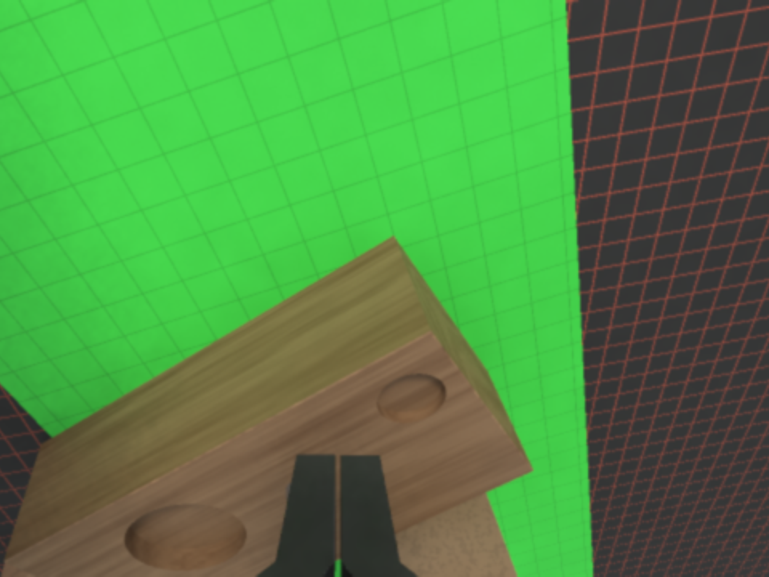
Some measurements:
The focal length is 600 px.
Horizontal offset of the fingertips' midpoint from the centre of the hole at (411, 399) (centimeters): 4.3
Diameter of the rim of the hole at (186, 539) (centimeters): 4.2
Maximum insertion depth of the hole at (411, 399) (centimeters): 0.4
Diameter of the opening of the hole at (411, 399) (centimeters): 2.1
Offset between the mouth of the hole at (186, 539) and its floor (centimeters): 0.9
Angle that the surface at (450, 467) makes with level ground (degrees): 0
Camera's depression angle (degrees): 51
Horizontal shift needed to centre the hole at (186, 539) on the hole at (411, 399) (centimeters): 9.7
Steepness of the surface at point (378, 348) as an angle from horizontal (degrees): 89
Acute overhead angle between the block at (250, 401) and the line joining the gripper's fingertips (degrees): 32
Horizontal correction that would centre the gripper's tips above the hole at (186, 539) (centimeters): 10.4
